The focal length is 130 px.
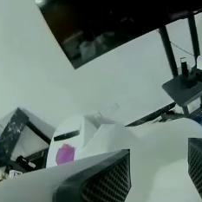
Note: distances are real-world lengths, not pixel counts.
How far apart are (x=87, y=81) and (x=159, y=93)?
656mm

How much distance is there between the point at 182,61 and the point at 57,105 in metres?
1.087

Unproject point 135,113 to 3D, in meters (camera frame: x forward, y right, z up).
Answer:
(1.295, 0.335, -0.127)

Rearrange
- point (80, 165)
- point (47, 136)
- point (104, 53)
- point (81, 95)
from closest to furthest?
point (80, 165) → point (104, 53) → point (81, 95) → point (47, 136)

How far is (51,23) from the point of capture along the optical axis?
1.570ft

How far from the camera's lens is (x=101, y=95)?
1185 millimetres

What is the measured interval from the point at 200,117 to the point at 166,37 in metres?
0.558

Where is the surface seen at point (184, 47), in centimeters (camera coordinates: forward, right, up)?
(86.9, 67.4, 44.9)

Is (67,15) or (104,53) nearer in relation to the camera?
(67,15)

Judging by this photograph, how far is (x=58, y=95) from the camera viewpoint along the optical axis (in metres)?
1.200

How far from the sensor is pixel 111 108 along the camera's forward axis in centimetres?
126.8

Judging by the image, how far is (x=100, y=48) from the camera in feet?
1.738

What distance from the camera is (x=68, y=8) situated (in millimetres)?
443

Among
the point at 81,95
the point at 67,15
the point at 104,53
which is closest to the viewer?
the point at 67,15

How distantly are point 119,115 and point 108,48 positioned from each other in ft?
2.892

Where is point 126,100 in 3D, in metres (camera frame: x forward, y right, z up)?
(1.206, 0.224, 0.006)

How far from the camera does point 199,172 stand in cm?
6.9

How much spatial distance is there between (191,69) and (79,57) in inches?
22.97

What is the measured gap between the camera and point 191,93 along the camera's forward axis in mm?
583

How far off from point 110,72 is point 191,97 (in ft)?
2.150

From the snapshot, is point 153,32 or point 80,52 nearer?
point 80,52

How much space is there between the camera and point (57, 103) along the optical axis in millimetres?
1249

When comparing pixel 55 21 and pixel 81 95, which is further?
pixel 81 95
